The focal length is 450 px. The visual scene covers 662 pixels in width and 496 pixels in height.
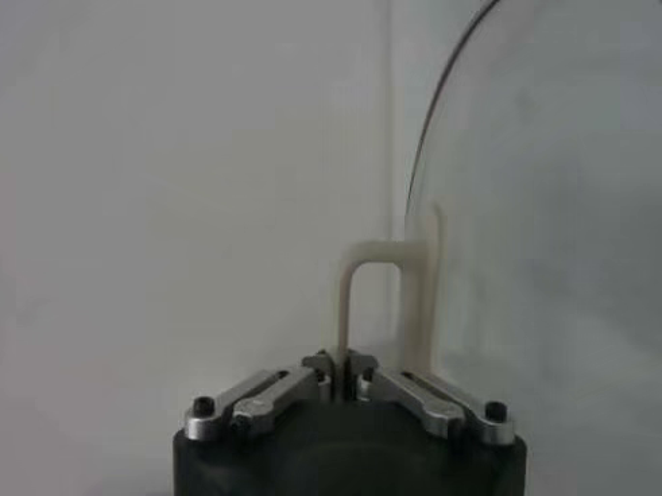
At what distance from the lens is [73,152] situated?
0.417m

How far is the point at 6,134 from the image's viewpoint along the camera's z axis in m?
0.410

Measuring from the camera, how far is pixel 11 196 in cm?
42.1

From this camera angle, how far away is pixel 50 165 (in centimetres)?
41.8
